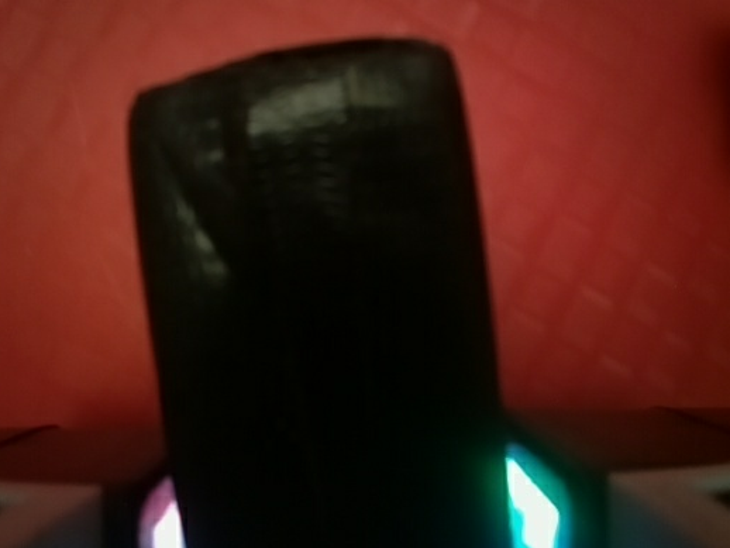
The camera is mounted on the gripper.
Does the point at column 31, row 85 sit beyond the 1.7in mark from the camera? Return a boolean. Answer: true
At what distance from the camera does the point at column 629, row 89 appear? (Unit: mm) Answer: 81mm
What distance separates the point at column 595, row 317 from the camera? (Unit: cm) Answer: 8cm
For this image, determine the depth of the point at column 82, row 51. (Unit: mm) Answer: 71mm
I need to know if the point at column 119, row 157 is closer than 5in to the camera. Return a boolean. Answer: true
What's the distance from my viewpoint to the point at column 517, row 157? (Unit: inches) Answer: 3in
